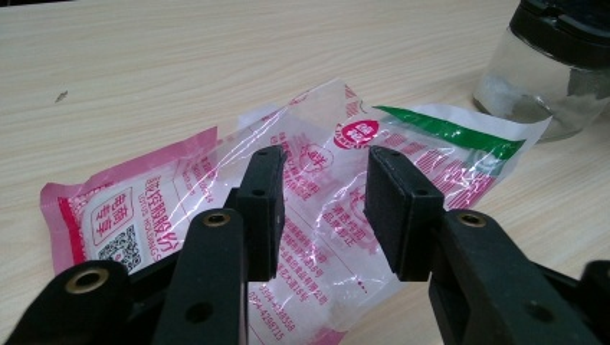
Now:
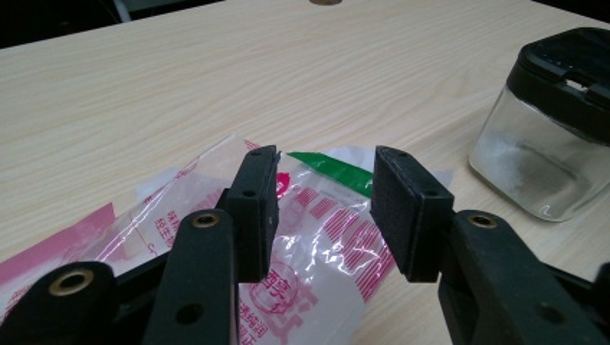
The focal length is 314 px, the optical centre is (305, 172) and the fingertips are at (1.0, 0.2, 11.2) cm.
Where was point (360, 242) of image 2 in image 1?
[450, 176]
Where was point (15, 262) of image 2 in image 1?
[132, 165]
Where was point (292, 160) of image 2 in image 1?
[380, 112]
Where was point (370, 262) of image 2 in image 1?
[460, 191]
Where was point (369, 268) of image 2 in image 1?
[459, 195]
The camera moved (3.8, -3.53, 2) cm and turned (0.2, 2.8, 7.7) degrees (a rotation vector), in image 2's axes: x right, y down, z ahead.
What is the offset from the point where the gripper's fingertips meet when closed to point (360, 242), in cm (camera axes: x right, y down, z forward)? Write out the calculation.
In image 1: (450, 176)
Lens distortion: small
With the camera's turn undone = (450, 176) rotated by (-0.2, -2.8, -7.7) degrees = (431, 159)
Shift in y = 159 − 242 = -83 px
Pixels from centre = 159 − 172 = -13 px
Depth = (focal length × move down − pixels from centre × move ahead) / shift = (314 × (-3.53) − (-13) × 2) / (-83) = (-1108.42 − (-26)) / (-83) = -1082.42 / (-83) = 13.0 cm
Right of the camera = (x − centre x) × depth / focal length = (360 − 305) × 13.0 / 314 = 2.3 cm
Down from the camera = (y − centre y) × depth / focal length = (242 − 172) × 13.0 / 314 = 2.9 cm
From the fingertips = (right, down, depth) − fingertips = (2.3, 2.9, 13.0) − (1.0, 0.2, 11.2) = (1.3, 2.7, 1.8) cm
Between the fingers? no
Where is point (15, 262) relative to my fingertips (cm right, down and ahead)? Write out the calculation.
In image 1: (132, 165)
Lens distortion: small
With the camera's turn undone = (132, 165) rotated by (-0.2, -2.8, -7.7) degrees = (112, 191)
Shift in x = 112 − 15 = 97 px
Pixels from centre = 112 − 305 = -193 px
Depth = (focal length × move right − pixels from centre × move ahead) / shift = (314 × 3.8 − (-193) × 2) / 97 = (1193.2 − (-386)) / 97 = 1579.2 / 97 = 16.3 cm
Right of the camera = (x − centre x) × depth / focal length = (15 − 305) × 16.3 / 314 = -15.1 cm
Down from the camera = (y − centre y) × depth / focal length = (262 − 172) × 16.3 / 314 = 4.7 cm
From the fingertips = (right, down, depth) − fingertips = (-15.1, 4.7, 16.3) − (1.0, 0.2, 11.2) = (-16.1, 4.5, 5.1) cm
Between the fingers? no
